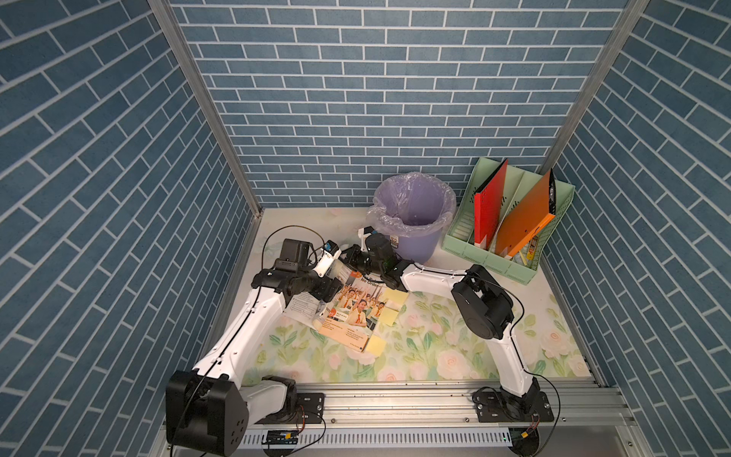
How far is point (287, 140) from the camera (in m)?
1.01
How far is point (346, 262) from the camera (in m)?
0.82
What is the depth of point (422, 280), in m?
0.67
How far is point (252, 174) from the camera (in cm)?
112.5
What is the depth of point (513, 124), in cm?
97.3
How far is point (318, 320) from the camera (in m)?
0.87
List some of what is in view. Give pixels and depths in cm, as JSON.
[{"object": "English textbook", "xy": [350, 318], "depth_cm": 90.1}, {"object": "orange folder", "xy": [531, 214], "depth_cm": 80.4}, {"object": "green file organizer rack", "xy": [503, 218], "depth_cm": 114.7}, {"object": "clear plastic bin liner", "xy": [407, 204], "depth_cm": 102.3}, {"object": "purple trash bin", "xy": [411, 208], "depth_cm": 104.1}, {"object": "red folder", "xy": [489, 202], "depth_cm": 88.8}]
